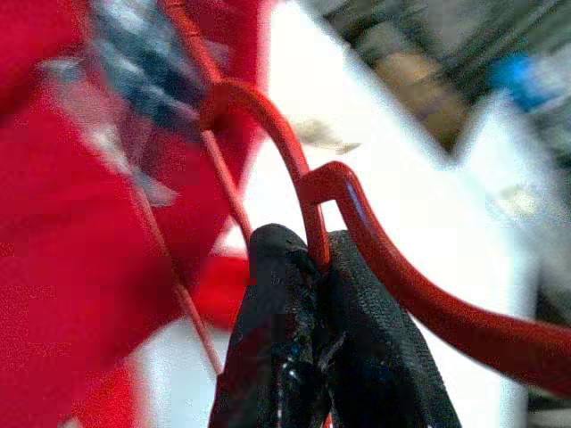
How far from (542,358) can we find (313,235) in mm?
42

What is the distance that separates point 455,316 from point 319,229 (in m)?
0.031

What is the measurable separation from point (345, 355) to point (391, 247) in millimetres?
20

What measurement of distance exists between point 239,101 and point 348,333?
0.182 feet

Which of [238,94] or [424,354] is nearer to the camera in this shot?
[424,354]

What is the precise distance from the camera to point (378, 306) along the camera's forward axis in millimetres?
63

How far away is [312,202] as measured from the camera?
0.241 ft

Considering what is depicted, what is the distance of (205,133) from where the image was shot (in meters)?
0.118

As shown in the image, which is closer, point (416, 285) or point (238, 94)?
point (416, 285)

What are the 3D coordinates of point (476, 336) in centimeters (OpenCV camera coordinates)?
(2.8, 1.8, 5.3)

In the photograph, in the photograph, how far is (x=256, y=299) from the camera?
0.067 metres

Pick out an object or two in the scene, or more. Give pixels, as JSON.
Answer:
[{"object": "red hanger", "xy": [308, 193]}]

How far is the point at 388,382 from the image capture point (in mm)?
55

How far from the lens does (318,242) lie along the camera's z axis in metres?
0.076

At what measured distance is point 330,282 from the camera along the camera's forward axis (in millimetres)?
73

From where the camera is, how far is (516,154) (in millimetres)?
864

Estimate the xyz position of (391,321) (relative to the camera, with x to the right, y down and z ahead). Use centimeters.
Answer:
(1.8, 1.9, 6.1)
